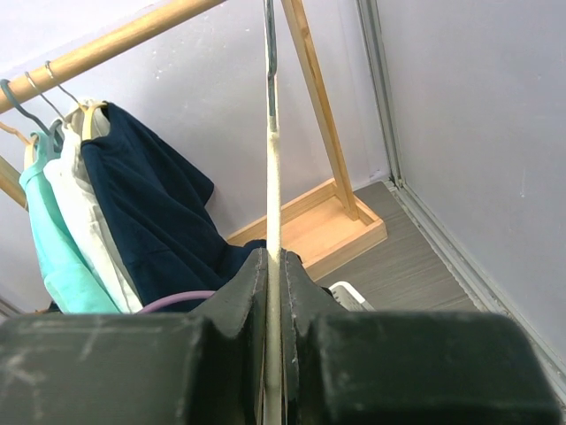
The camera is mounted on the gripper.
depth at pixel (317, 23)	72.7 cm
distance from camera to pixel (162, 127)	79.7 cm
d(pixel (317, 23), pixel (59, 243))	64.0 cm
